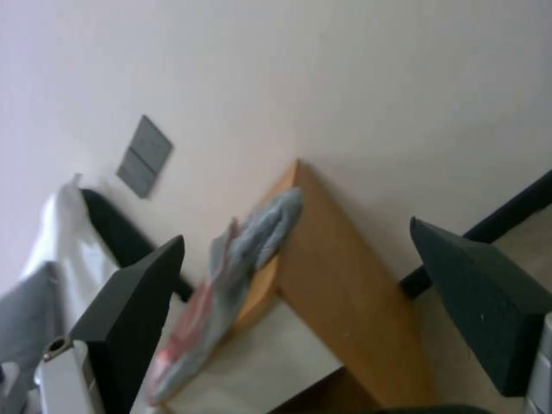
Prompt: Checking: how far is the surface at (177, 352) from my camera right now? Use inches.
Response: 14.5 inches.

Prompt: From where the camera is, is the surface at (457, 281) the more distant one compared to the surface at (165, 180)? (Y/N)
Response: N.

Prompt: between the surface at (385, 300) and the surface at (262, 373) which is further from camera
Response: The surface at (385, 300).

